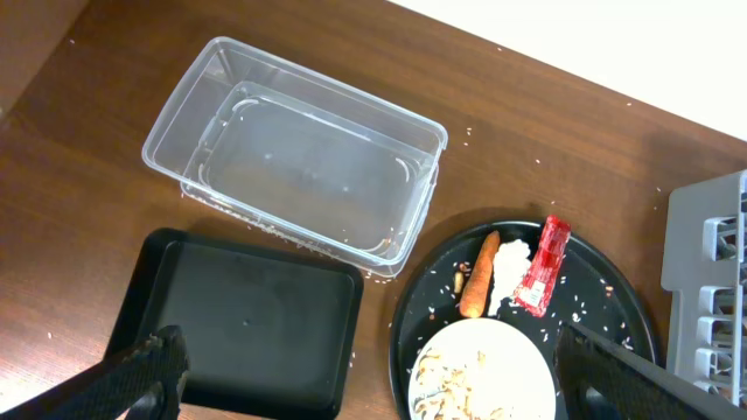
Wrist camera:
How far does the hand have to reach forward to get level with the shallow black tray near [263, 303] (cm)? approximately 31 centimeters
Relative to my fingertips, how far to the side is the shallow black tray near [263, 303] (cm)? left by 14 centimeters
